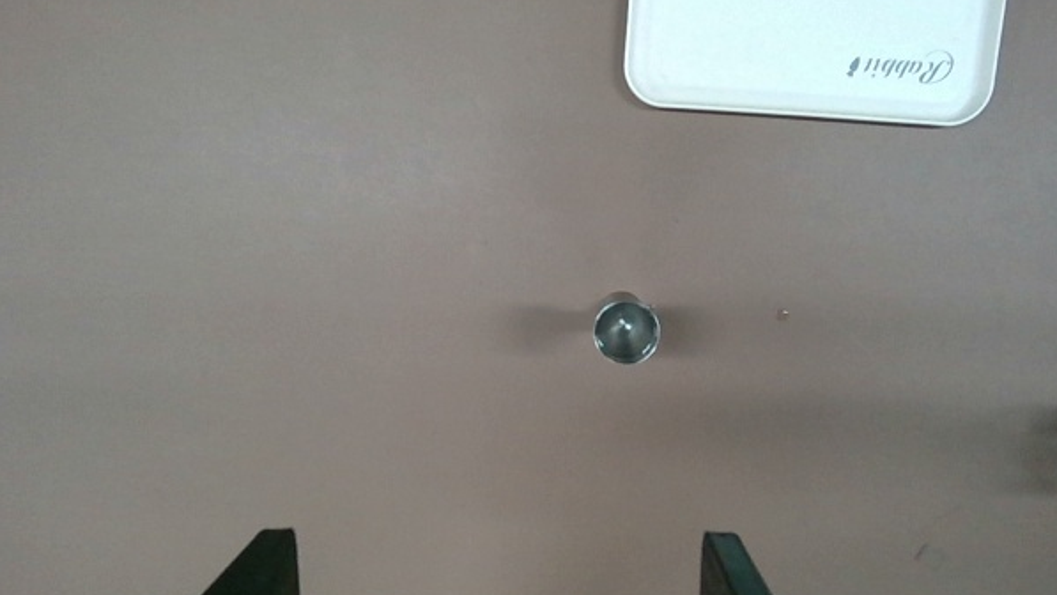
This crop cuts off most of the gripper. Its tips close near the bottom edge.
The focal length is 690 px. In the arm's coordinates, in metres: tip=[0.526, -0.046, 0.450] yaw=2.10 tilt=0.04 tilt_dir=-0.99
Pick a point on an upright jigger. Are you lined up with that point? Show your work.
Upright jigger: pixel (625, 328)
Spot straight below the gripper: (550, 337)
Gap right in the image ≈ 0.066 m
Gap up in the image ≈ 0.010 m
Image right, in the arm's axes = (cos(yaw), sin(yaw)) = (cos(2.10), sin(2.10)) = (-0.505, 0.863)
Image up, in the arm's axes = (-sin(yaw), cos(yaw)) = (-0.863, -0.505)
Move = gap right * image right + gap up * image up = 0.066 * (-0.505, 0.863) + 0.010 * (-0.863, -0.505) = (-0.042, 0.052) m
New position = tip + move = (0.526, -0.046) + (-0.042, 0.052) = (0.484, 0.006) m
Distance to move = sqrt((-0.042)^2 + 0.052^2) = 0.067 m
Lined up (within 0.02 m)? 0.067 >= 0.02, so no
